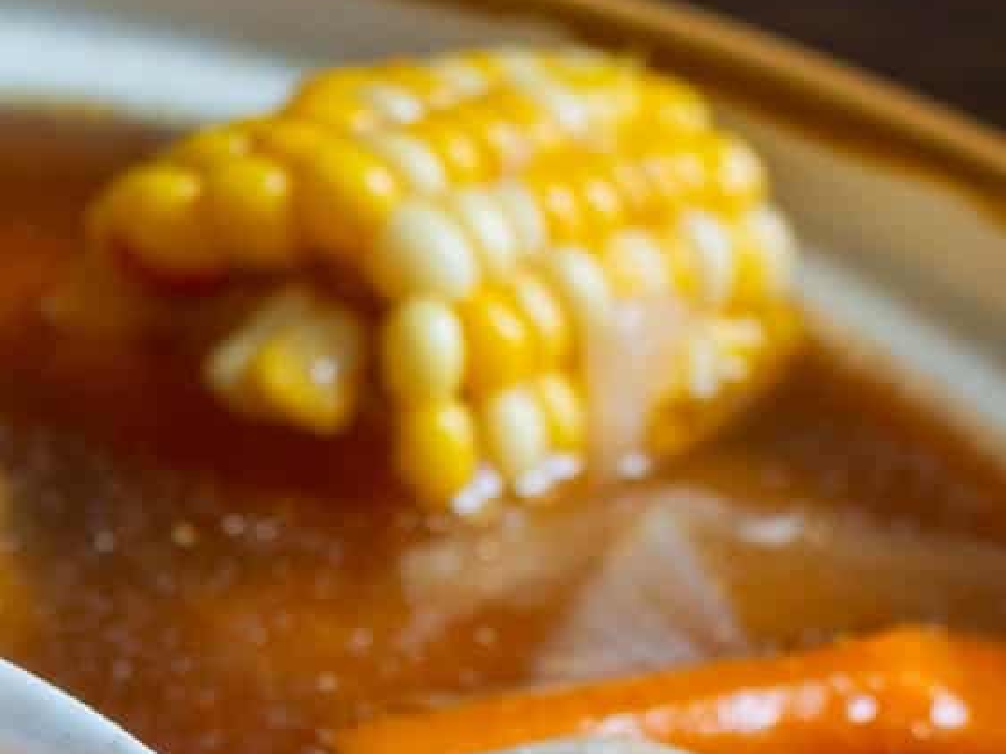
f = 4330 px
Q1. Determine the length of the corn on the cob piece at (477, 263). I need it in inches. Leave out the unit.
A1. 2.5

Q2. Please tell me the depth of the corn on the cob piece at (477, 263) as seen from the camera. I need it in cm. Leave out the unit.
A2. 37.6

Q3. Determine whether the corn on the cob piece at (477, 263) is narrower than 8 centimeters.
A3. Yes

